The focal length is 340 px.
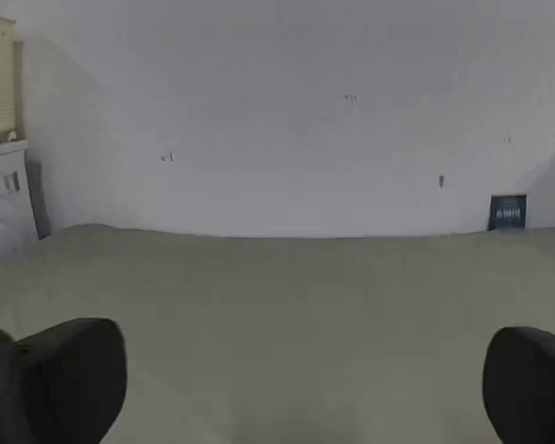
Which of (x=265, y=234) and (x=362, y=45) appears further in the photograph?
(x=265, y=234)

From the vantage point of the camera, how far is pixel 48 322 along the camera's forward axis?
0.61 metres

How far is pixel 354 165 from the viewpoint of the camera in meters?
1.08

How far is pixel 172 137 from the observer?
3.591 ft

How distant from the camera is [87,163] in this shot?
1154 millimetres

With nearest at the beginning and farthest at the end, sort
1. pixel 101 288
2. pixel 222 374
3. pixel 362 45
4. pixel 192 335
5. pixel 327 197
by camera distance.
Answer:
pixel 222 374, pixel 192 335, pixel 101 288, pixel 362 45, pixel 327 197

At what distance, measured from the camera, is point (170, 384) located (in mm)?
499

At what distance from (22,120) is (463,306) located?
1.67m

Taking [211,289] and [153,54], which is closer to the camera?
[211,289]

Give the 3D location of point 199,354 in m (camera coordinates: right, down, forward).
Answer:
(-0.141, 0.241, 0.572)

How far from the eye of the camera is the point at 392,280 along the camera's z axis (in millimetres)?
806

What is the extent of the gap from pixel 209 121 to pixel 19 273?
77.1 cm

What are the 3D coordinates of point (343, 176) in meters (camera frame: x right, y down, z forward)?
(0.219, -0.151, 1.093)

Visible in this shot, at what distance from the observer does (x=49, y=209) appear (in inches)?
48.86

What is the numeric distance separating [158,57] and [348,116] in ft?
2.22

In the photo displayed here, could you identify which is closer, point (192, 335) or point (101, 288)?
point (192, 335)

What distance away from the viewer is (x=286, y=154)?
3.557ft

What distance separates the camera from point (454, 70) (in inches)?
37.07

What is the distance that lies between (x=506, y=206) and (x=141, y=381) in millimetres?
1275

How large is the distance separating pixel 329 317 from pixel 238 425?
0.32 m

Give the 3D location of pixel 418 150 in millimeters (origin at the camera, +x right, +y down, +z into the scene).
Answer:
(478, -233, 1045)

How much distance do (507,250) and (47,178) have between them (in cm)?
172.5

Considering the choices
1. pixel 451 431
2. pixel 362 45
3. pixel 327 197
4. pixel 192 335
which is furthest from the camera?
pixel 327 197
